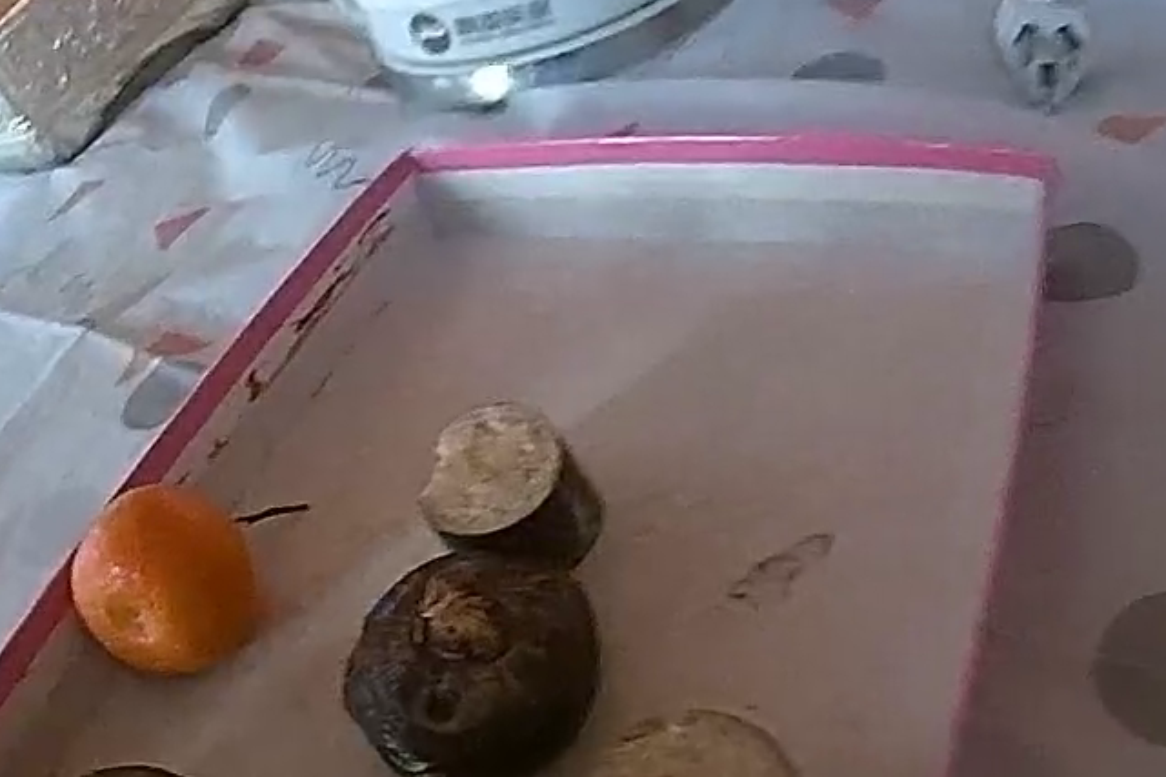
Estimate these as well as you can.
Could a parallel gripper set to 1.8 centimeters close around the small orange at (166, 590)? Return a boolean.
Answer: False
How far away does the pink-rimmed tray at (783, 344) sit from the point where this was shot, in centimetres? Leave out the unit.
Answer: 25.5
What's the range from the camera to the small orange at (166, 590), in centimetres? Leave out the unit.
Answer: 22.3
